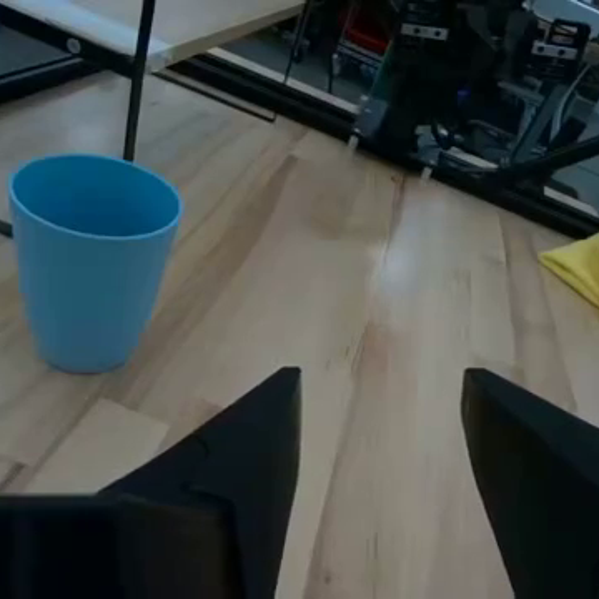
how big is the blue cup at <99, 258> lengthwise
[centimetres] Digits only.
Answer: 12.0
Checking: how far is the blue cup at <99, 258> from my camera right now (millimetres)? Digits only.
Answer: 250
